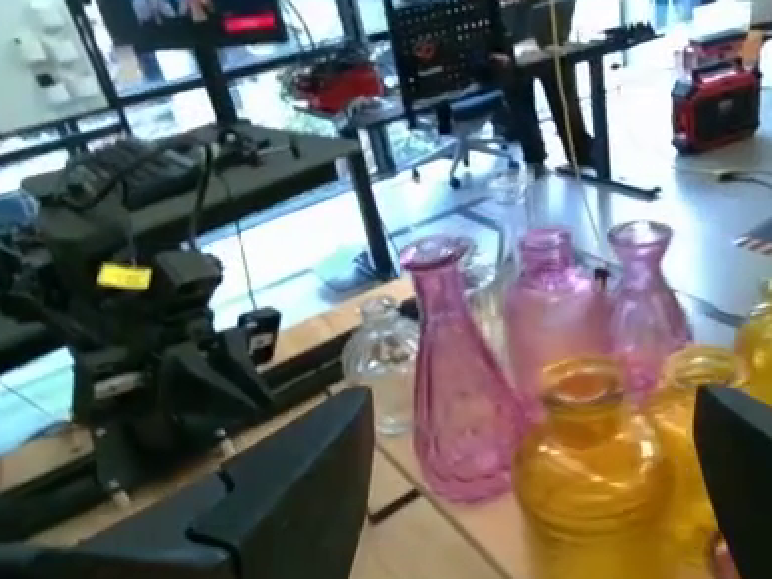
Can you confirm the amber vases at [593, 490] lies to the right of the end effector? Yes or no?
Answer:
Yes
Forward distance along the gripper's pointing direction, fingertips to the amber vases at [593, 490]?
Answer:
9.9 centimetres
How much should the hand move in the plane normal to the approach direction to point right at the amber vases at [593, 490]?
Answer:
Right 3.1 centimetres, down 9.0 centimetres
